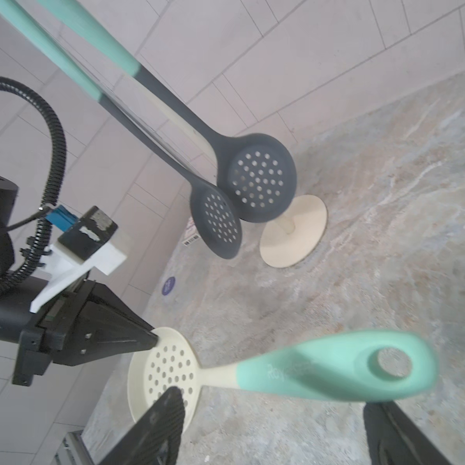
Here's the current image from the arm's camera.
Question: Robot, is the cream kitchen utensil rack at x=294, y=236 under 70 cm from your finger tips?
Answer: Yes.

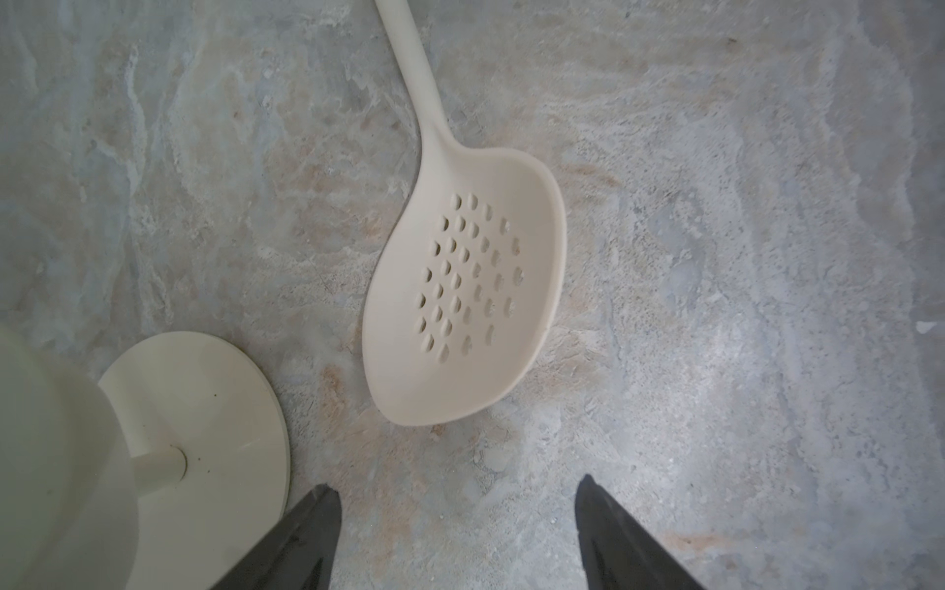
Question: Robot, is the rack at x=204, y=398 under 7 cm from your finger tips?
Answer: No.

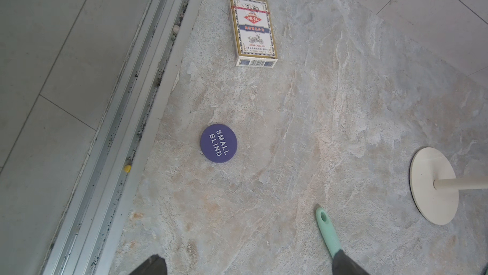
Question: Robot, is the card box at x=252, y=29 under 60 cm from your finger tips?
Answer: Yes.

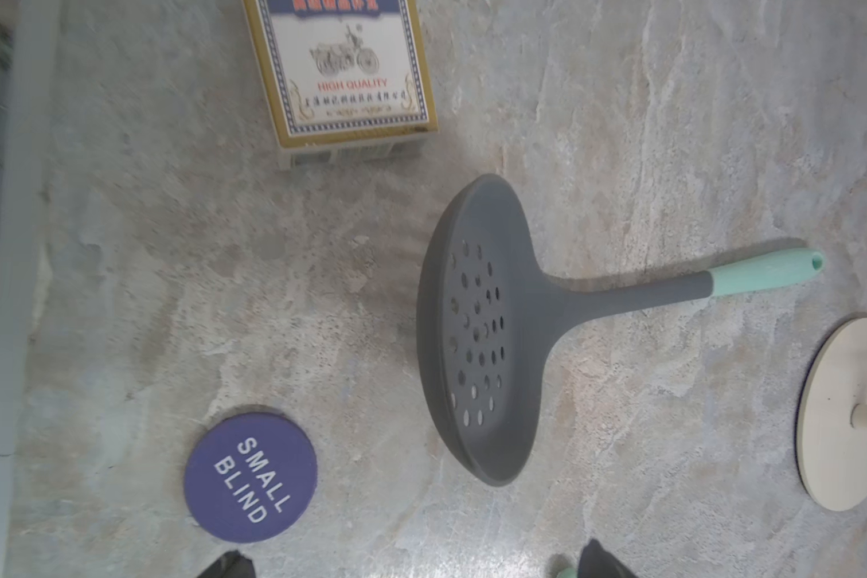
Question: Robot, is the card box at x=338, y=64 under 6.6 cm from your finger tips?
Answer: No.

